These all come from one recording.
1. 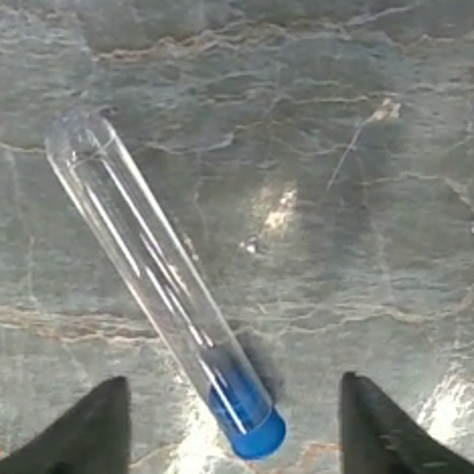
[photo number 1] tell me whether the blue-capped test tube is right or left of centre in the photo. left
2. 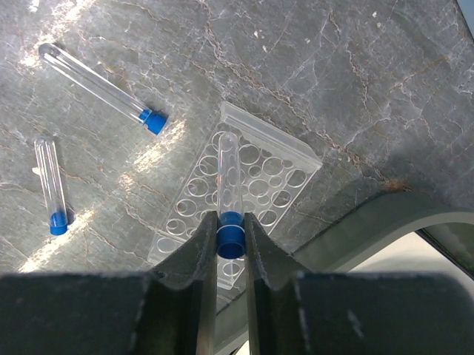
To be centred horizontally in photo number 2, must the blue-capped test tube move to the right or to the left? right
